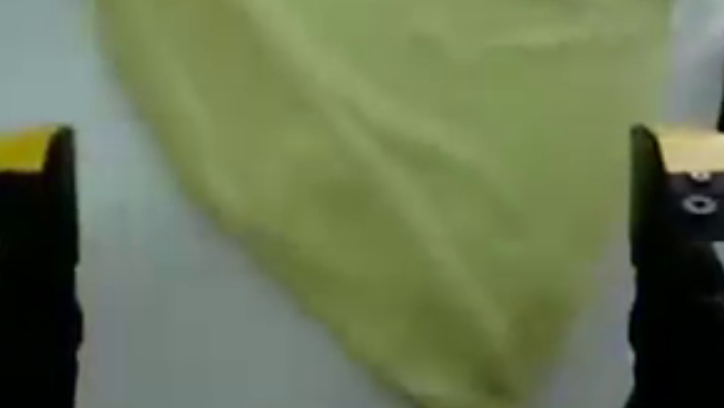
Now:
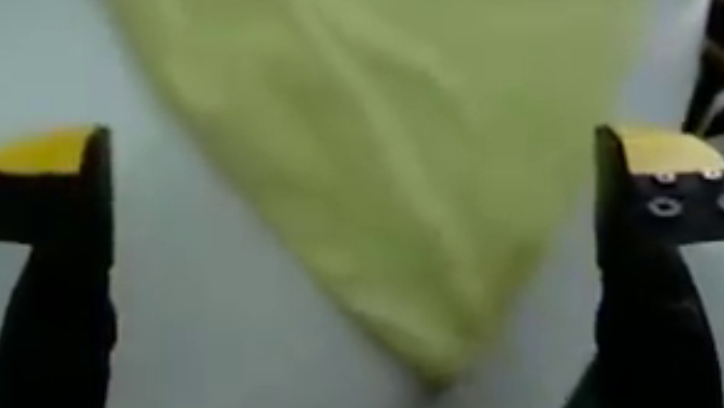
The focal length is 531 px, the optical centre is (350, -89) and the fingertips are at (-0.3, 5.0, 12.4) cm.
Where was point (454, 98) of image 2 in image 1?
[482, 176]
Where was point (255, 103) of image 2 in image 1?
[289, 201]
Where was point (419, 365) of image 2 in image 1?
out of view
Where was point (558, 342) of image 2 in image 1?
[590, 389]
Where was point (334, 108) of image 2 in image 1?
[367, 200]
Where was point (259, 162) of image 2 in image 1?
[297, 258]
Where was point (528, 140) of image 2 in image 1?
[558, 207]
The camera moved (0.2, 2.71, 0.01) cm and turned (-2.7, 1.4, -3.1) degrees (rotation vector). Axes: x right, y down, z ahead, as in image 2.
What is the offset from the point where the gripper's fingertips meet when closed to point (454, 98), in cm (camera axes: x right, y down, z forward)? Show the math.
In image 1: (482, 176)
Lens distortion: too large to triangulate
Depth by eye: about 20.2 cm
Right of the camera: about 4.2 cm
Down from the camera: about 7.5 cm
From the fingertips = (right, down, depth) - fingertips = (4.2, 7.5, 20.2) - (-0.3, 5.0, 12.4) = (4.5, 2.5, 7.8) cm
Between the fingers? no
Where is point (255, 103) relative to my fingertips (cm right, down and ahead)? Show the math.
In image 1: (289, 201)
Lens distortion: too large to triangulate
Depth by eye: about 16.1 cm
Right of the camera: about -3.1 cm
Down from the camera: about 6.2 cm
From the fingertips = (right, down, depth) - fingertips = (-3.1, 6.2, 16.1) - (-0.3, 5.0, 12.4) = (-2.8, 1.2, 3.7) cm
Between the fingers? no
